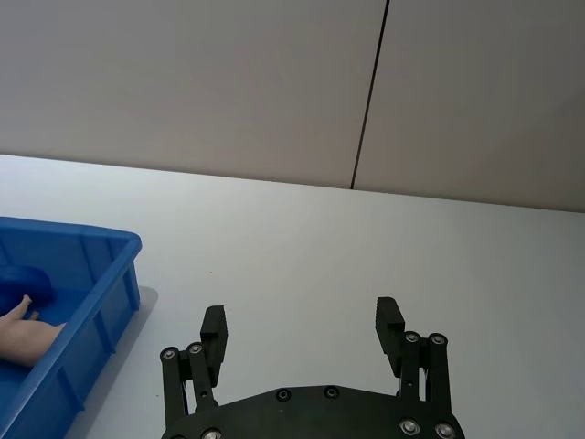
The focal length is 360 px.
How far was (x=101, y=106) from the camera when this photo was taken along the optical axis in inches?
20.16

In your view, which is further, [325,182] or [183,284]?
[325,182]

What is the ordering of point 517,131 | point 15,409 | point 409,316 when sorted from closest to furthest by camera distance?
1. point 15,409
2. point 409,316
3. point 517,131

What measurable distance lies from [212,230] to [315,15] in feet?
0.96

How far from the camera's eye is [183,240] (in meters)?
0.42

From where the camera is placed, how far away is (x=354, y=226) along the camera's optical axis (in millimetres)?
477

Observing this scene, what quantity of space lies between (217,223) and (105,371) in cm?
21.6

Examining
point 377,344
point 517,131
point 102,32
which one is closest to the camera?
point 377,344

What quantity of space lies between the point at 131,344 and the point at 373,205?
36.0cm

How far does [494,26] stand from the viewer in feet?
1.43

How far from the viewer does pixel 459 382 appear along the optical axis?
0.982 ft

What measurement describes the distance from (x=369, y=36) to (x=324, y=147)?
159 millimetres

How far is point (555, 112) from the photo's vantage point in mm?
487

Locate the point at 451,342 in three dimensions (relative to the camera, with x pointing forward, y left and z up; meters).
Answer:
(0.334, -0.150, -0.115)

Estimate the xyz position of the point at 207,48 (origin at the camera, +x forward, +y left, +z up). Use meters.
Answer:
(0.464, 0.107, 0.223)

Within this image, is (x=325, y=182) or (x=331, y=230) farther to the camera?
(x=325, y=182)

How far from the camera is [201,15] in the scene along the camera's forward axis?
444 mm

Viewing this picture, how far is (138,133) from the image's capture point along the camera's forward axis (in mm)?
532

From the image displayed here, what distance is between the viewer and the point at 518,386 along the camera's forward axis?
302mm

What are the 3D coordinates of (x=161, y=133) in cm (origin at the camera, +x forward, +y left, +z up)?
(53.1, 19.1, 12.8)

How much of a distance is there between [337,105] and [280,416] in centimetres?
45.3

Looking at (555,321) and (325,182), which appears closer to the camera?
(555,321)

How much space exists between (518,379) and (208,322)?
29.0 centimetres
